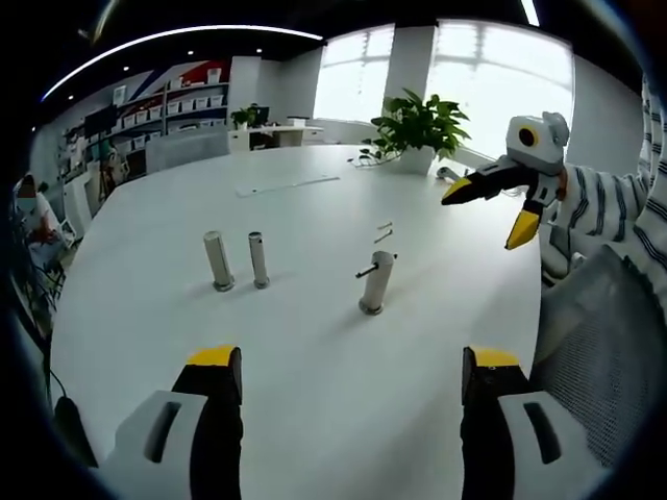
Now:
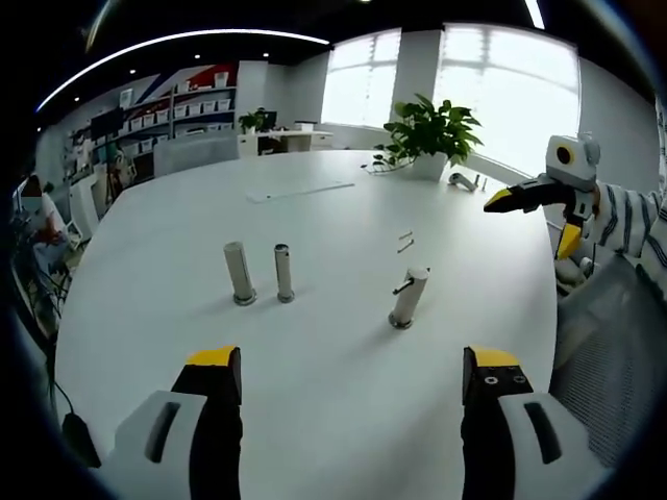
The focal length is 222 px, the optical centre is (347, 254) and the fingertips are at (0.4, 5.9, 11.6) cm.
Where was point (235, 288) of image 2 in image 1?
[214, 275]
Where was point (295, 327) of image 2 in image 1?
[269, 311]
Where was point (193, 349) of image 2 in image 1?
[187, 344]
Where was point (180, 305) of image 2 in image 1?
[166, 294]
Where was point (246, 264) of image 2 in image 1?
[224, 252]
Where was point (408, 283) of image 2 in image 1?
[372, 268]
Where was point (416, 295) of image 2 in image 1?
[383, 280]
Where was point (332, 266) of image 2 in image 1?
[309, 254]
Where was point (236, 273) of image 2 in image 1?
[215, 261]
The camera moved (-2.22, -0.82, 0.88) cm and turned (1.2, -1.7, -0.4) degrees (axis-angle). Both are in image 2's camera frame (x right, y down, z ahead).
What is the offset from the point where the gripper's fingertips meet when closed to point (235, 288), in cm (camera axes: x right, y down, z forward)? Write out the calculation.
Same point in image 1: (214, 275)
Lens distortion: too large to triangulate
Depth by eye: about 19.9 cm
Right of the camera: about -11.2 cm
Down from the camera: about 3.4 cm
Offset = (right, down, depth) - fingertips = (-11.2, 3.4, 19.9) - (0.4, 5.9, 11.6) = (-11.6, -2.5, 8.3) cm
Would the fingertips close on that exact spot? no
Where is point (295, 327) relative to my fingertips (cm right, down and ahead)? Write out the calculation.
Same point in image 1: (269, 311)
Lens distortion: too large to triangulate
Depth by eye: about 19.6 cm
Right of the camera: about -4.9 cm
Down from the camera: about 6.9 cm
Offset = (right, down, depth) - fingertips = (-4.9, 6.9, 19.6) - (0.4, 5.9, 11.6) = (-5.3, 1.0, 8.0) cm
Would the fingertips close on that exact spot? no
